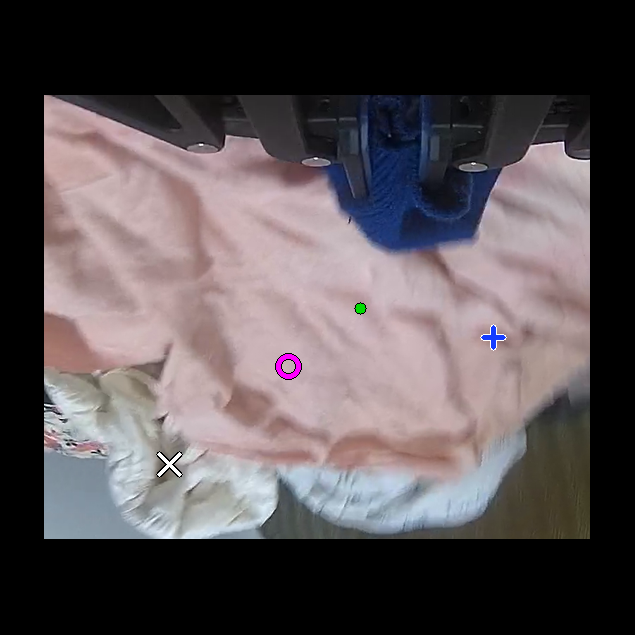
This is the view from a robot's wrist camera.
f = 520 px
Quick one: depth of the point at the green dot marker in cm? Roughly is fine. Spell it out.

Thirty-seven centimetres.

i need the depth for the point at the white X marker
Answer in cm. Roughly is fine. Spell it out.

Fifty-two centimetres.

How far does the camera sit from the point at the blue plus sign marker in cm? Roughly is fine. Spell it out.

Forty-six centimetres.

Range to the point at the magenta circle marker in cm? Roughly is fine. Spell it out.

Forty-two centimetres.

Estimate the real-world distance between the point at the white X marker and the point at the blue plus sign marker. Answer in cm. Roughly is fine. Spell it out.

Thirty-five centimetres.

